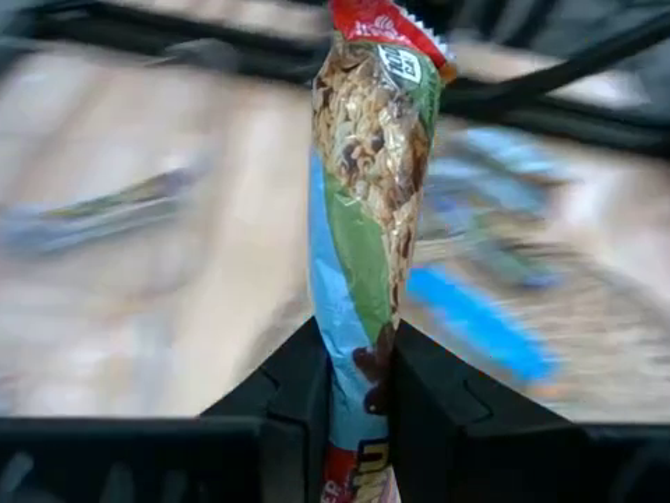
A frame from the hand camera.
(1) Is it the case that point (613, 45) is closer to the camera than point (81, 264)? (yes/no)
Solution: no
(2) how about point (514, 62), is it farther than 30 cm from the camera
(yes/no)
Solution: yes
(3) What's the difference between how far point (83, 345) is and how far point (392, 146) is from the camera? Use cm. No need to be exact.
Solution: 20
(4) Estimate depth: point (412, 341). Use cm. No need to be exact.
Solution: 9
